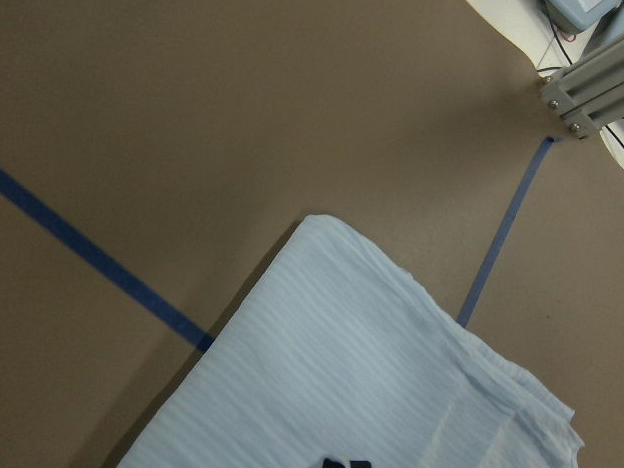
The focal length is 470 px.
If I'm looking through this camera, how far away is the surface at 261,121?
=> 0.327 m
If I'm looking through this camera, how far away is the surface at 511,211?
=> 0.404 m
If I'm looking through this camera, how far away is the surface at 595,105?
=> 0.432 m
If I'm looking through this camera, how far away is the surface at 318,335?
=> 0.299 m
If I'm looking through this camera, how far away is the surface at 418,158?
=> 0.377 m
If I'm looking through this camera, how far away is the surface at 114,191?
=> 0.273 m
Need depth of the surface at 29,437 from the camera.
=> 0.225 m
